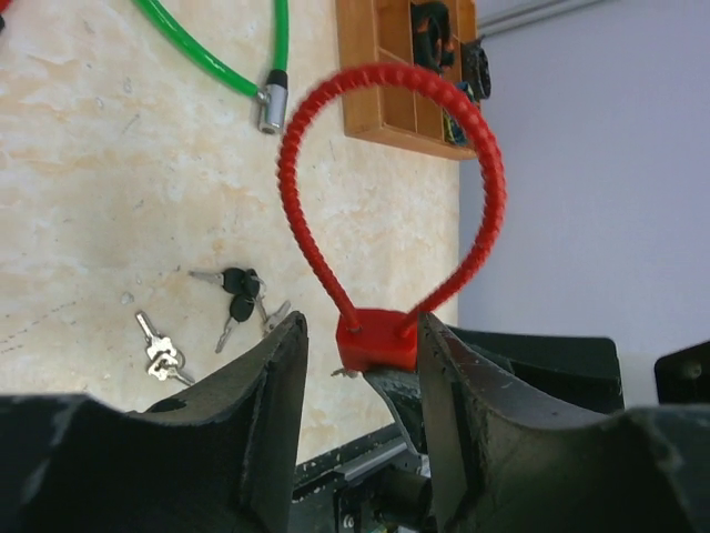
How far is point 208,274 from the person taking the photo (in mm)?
346

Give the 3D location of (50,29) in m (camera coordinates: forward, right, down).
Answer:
(0.257, -0.186, -0.142)

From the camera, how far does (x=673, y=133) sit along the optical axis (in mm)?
651

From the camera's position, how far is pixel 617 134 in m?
0.693

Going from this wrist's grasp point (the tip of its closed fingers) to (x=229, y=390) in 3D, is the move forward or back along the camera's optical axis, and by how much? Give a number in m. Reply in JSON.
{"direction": "back", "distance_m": 0.067}

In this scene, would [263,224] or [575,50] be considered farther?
[575,50]

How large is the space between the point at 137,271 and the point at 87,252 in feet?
0.113

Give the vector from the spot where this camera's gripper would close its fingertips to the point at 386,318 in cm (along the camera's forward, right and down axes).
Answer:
(2.7, 0.9, 0.2)

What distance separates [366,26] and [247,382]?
0.478 meters

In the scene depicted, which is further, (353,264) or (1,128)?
(353,264)

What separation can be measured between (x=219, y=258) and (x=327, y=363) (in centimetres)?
18.0

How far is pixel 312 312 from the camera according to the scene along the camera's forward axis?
45.1 centimetres

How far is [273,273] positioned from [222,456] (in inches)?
13.92

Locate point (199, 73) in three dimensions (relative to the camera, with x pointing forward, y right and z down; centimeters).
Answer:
(34.1, -12.8, -15.3)

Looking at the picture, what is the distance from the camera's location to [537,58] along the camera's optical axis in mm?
772

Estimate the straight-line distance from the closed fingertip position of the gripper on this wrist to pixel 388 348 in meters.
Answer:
0.028

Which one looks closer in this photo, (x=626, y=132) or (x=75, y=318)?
(x=75, y=318)

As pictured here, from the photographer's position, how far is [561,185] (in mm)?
735

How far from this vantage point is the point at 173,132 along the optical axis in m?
0.323

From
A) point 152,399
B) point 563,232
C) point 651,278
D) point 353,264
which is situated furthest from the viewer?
point 563,232

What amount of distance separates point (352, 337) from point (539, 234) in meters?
0.662

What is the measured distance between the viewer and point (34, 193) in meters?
0.250

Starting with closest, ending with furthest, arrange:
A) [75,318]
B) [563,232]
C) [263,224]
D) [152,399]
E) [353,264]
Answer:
[75,318]
[152,399]
[263,224]
[353,264]
[563,232]

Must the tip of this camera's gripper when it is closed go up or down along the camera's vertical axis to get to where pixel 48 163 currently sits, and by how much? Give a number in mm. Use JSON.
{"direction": "up", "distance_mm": 81}

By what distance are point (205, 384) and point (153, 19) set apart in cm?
31.5

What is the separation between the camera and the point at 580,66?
0.731 m

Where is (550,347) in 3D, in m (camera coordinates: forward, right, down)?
(0.210, 0.093, 0.039)
